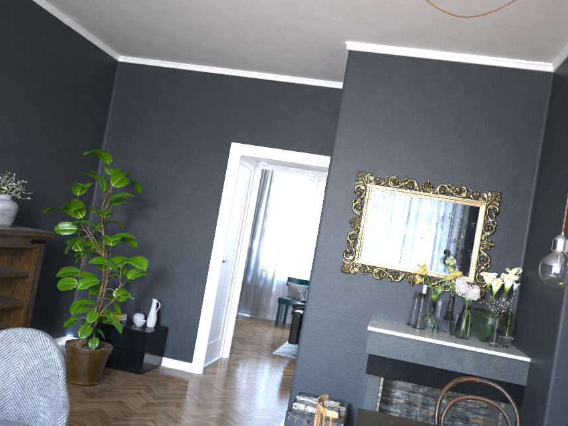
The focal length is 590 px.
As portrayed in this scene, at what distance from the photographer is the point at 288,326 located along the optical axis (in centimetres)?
983

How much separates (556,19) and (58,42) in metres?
3.91

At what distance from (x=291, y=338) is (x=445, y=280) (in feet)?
11.3

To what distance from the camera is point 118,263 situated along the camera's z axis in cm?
486

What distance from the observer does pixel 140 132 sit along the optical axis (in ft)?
19.9

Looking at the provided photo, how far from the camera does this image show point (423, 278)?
4.31 metres

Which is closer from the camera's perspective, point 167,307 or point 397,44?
point 397,44

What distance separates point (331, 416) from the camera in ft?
7.00

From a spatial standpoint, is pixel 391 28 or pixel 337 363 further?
pixel 337 363

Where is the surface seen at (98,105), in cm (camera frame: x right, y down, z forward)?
(-185, -107, 592)

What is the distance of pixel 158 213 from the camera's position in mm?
5963

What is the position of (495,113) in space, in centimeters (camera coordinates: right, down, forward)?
(155, -73, 434)

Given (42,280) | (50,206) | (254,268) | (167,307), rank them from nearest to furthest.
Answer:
(50,206) < (42,280) < (167,307) < (254,268)

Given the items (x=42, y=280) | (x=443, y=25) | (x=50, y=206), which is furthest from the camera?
(x=42, y=280)

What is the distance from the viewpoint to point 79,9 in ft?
16.1

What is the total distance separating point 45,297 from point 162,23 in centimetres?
274

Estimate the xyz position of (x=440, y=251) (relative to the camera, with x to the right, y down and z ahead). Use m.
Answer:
(1.14, 0.28, 4.32)

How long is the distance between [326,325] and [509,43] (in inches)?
93.5

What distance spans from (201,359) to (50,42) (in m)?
3.17

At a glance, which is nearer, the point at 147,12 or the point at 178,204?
the point at 147,12

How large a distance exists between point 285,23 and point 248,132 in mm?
1618

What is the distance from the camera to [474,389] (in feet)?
12.0

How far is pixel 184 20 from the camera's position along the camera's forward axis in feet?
15.5
